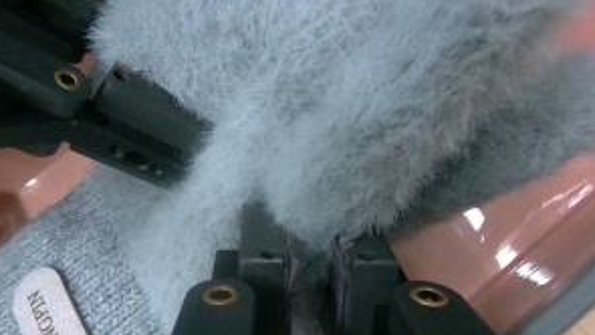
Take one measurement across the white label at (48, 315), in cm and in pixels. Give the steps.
Actual span ≈ 1.4 cm
Edge pixels: (19, 327), (74, 305)
Apparent span = √((74 - 19)² + (327 - 305)²) = 59 px
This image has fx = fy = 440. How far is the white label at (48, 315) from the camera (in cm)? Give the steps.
Depth = focal length · actual span / apparent span = 440 · 1.4 / 59 = 10.4 cm
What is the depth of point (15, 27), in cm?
10.4
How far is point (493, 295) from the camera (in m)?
0.156
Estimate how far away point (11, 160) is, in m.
0.206
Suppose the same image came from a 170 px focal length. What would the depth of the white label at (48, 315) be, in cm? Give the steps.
Depth = focal length · actual span / apparent span = 170 · 1.4 / 59 = 4.0 cm
